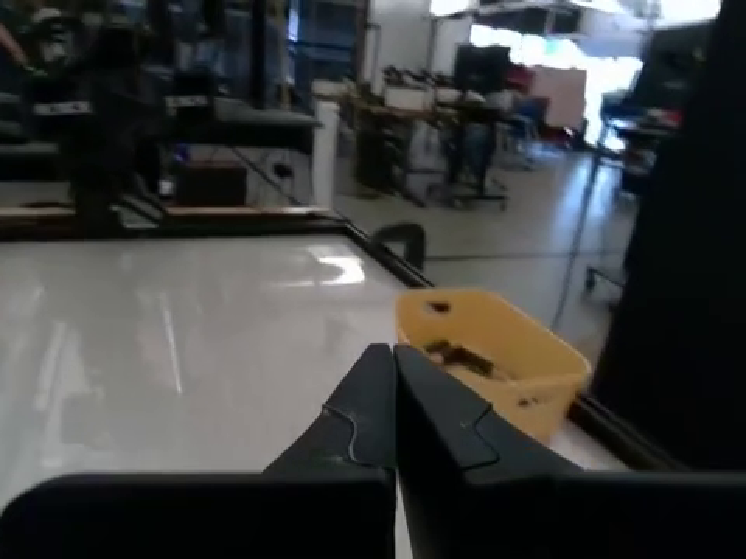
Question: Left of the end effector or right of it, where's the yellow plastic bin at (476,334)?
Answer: right

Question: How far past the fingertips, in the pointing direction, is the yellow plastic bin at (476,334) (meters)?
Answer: around 0.340 m

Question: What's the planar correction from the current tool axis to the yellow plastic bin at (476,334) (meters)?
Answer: right 0.119 m and down 0.162 m

